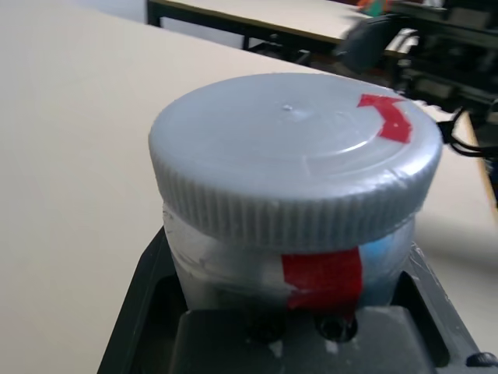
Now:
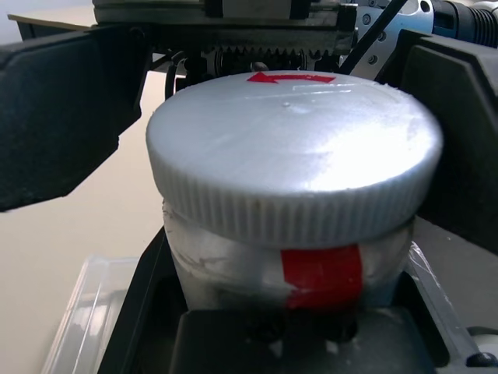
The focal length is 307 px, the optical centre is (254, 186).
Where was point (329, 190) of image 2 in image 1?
moved
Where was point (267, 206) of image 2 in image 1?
moved
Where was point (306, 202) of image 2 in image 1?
moved
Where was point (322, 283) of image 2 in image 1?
on the gripper
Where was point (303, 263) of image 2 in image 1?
on the gripper
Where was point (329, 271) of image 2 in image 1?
on the gripper
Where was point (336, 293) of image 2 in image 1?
on the gripper
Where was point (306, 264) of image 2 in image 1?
on the gripper
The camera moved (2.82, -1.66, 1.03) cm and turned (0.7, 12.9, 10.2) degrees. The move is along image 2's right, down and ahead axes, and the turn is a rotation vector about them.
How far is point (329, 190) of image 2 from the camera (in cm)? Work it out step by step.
Match in image 1: it moved, so can't triangulate
Estimated depth ≈ 4.8 cm
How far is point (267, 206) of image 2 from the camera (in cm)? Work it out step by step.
Match in image 1: it moved, so can't triangulate
Estimated depth ≈ 5.0 cm
